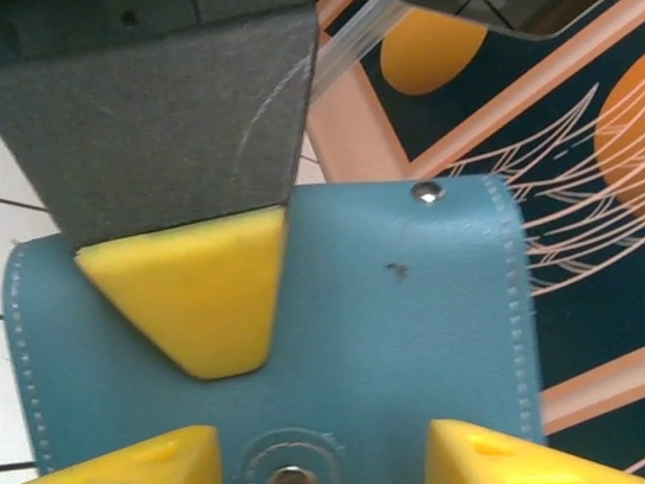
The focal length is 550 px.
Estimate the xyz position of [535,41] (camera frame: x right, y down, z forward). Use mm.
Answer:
(268, -253, 696)

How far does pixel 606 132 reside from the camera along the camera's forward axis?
2.037ft

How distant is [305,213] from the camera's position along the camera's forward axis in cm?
10.9

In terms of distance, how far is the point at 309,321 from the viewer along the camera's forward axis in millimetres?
107

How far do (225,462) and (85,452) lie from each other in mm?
29

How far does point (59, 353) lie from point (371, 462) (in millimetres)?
65

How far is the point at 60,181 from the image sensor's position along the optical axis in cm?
8.7

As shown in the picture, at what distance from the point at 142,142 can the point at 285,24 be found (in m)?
0.029

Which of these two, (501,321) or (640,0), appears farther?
(640,0)

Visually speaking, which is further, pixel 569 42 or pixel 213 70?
pixel 569 42

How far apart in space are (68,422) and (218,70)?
7.5 cm

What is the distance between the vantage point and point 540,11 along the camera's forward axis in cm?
12.5

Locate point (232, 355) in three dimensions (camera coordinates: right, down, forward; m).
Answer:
(-0.017, 0.022, 0.104)

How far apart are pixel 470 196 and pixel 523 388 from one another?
0.039 metres

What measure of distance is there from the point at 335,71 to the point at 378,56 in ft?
0.259

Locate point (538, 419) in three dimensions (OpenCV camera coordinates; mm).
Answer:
(43, 35, 108)

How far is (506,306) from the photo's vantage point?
10.6 cm

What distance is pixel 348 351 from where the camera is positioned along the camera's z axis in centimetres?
10.7

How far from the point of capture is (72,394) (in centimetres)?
10.7

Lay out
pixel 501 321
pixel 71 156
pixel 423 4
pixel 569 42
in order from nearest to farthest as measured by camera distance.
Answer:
pixel 71 156
pixel 501 321
pixel 423 4
pixel 569 42

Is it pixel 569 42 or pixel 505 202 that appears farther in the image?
pixel 569 42

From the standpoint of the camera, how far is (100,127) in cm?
8.6

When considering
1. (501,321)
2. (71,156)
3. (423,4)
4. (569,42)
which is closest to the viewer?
(71,156)
